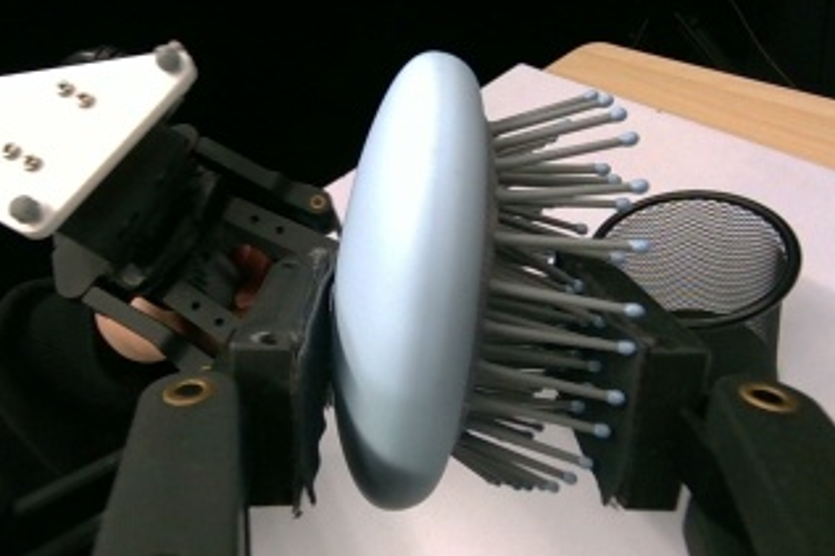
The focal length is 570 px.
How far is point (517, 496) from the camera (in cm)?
31.4
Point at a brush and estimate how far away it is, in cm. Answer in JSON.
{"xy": [493, 343], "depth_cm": 8.9}
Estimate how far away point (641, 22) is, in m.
1.379
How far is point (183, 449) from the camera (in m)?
0.059
